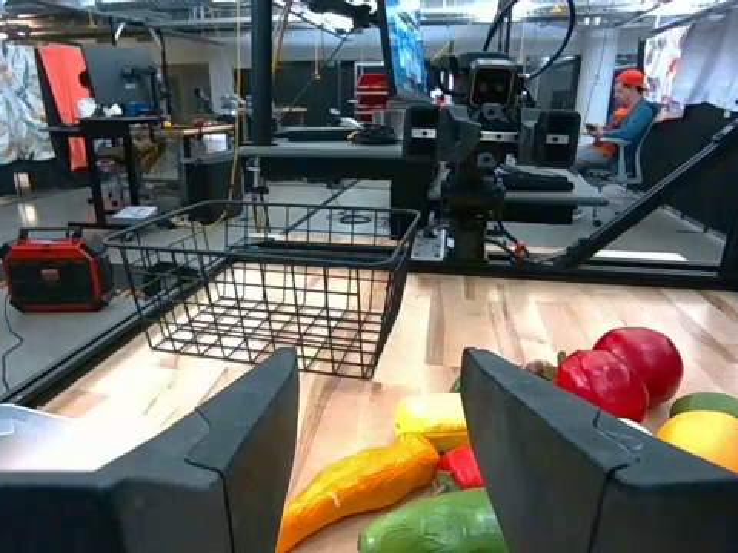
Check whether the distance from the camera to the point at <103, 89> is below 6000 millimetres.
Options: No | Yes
Yes
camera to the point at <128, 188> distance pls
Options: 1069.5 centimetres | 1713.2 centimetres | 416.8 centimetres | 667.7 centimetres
416.8 centimetres
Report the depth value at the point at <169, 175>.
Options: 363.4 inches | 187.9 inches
187.9 inches
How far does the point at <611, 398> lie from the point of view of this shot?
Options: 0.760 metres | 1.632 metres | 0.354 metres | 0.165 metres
0.354 metres
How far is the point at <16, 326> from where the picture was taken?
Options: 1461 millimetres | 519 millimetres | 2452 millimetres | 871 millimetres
2452 millimetres
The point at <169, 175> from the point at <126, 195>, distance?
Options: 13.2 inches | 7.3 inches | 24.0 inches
24.0 inches
